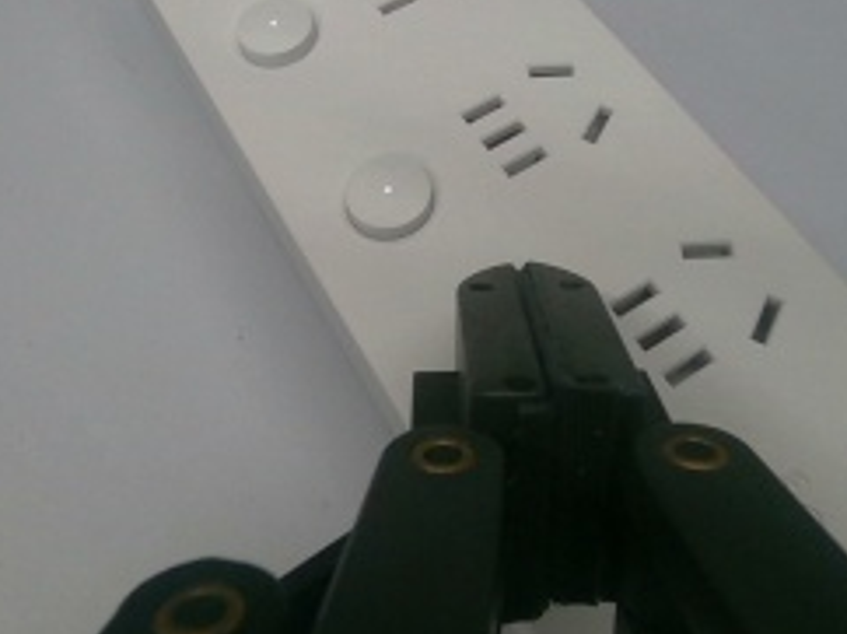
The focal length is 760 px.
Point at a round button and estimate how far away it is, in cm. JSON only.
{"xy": [390, 190], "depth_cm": 12.5}
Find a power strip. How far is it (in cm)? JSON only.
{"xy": [460, 134], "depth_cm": 13.1}
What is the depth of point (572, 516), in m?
0.076
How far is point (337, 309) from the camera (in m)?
0.120
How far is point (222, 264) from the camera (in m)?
0.158
